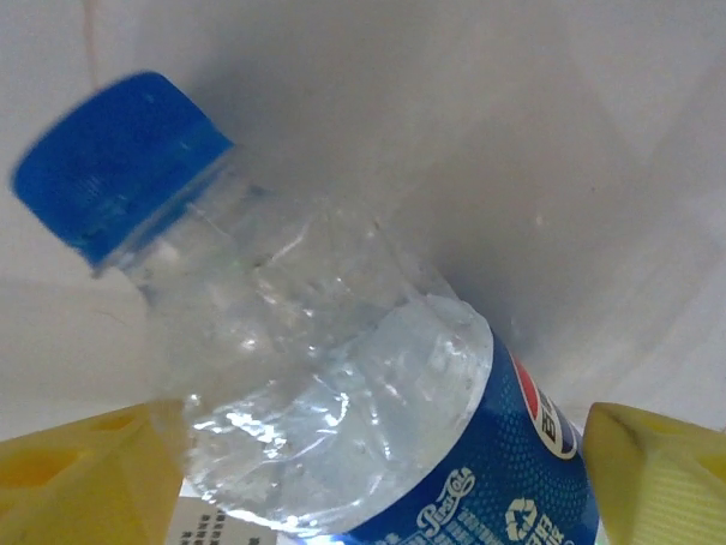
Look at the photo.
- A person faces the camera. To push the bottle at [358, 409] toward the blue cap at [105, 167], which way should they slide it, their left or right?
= right
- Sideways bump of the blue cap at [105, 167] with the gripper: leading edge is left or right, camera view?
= left
